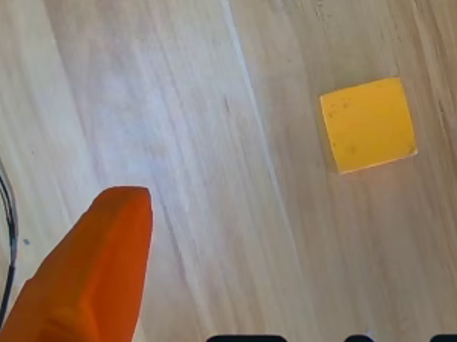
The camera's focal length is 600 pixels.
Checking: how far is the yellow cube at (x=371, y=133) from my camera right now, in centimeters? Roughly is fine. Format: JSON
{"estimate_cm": 28}

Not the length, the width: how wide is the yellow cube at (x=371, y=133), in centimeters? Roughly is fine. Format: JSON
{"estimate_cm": 4}

